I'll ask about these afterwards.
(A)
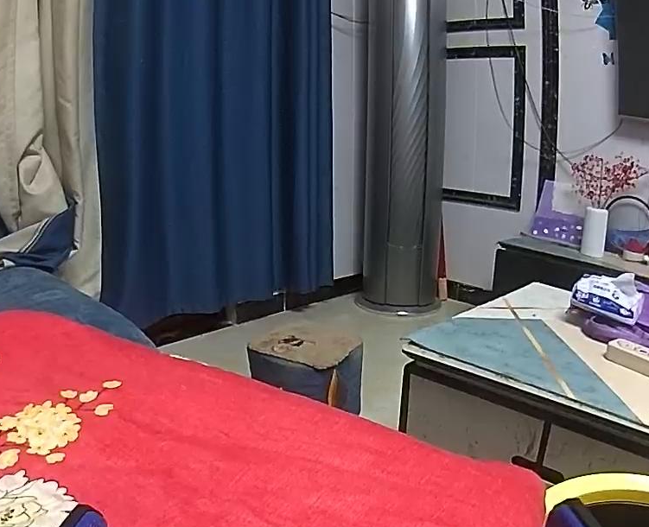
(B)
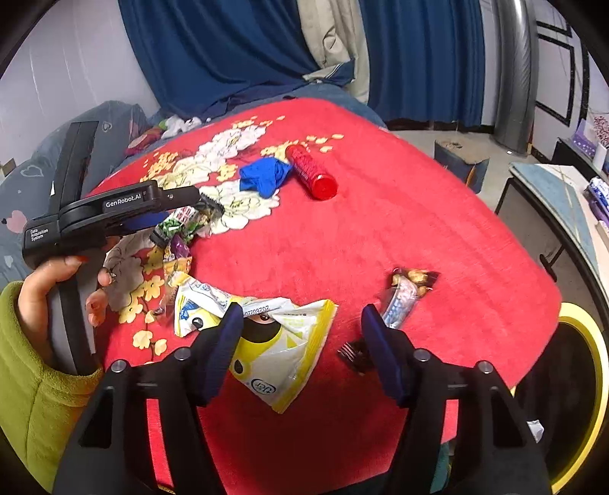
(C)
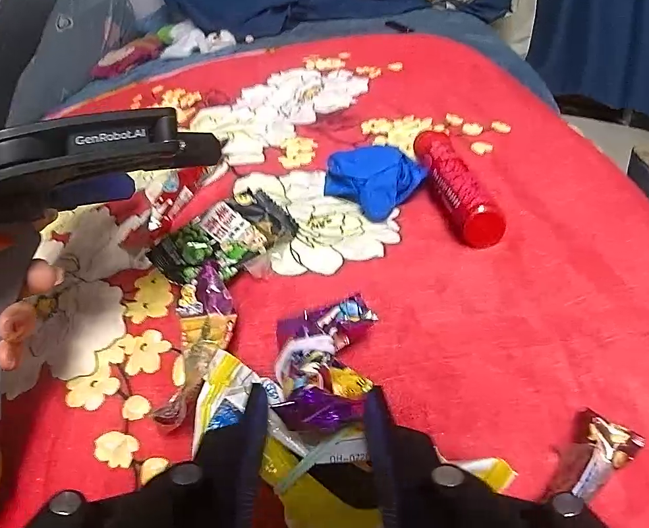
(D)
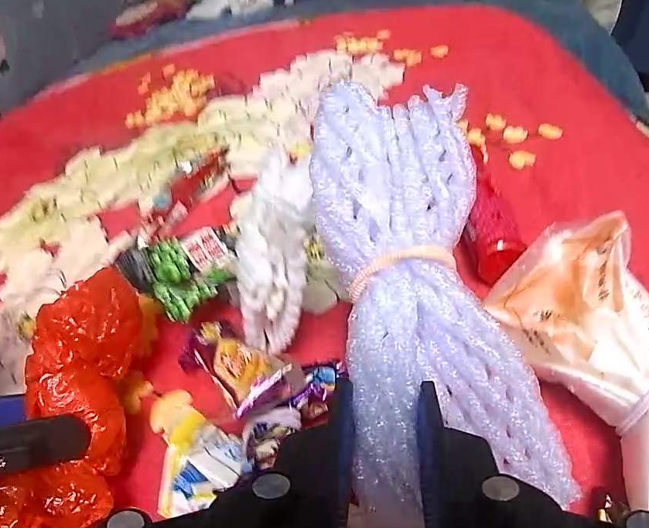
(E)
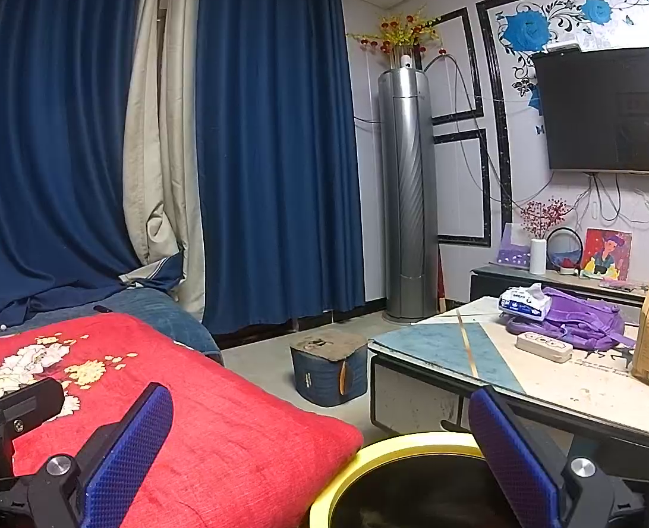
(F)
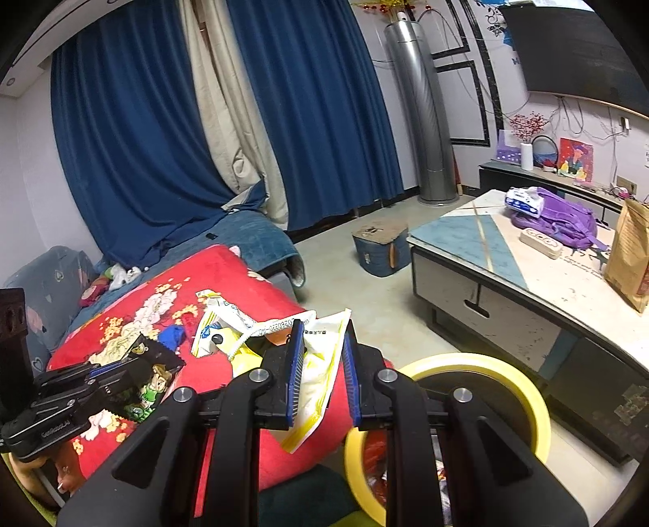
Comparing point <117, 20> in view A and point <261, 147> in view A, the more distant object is point <261, 147> in view A.
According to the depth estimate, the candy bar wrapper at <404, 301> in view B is 0.13 metres from the camera.
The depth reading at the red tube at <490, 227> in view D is 0.22 metres.
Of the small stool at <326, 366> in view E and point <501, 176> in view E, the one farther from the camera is point <501, 176> in view E.
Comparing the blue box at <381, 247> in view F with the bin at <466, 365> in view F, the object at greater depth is the blue box.
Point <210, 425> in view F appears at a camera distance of 0.06 metres.
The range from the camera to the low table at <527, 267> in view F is 0.52 metres.
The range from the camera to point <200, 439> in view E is 0.31 metres.
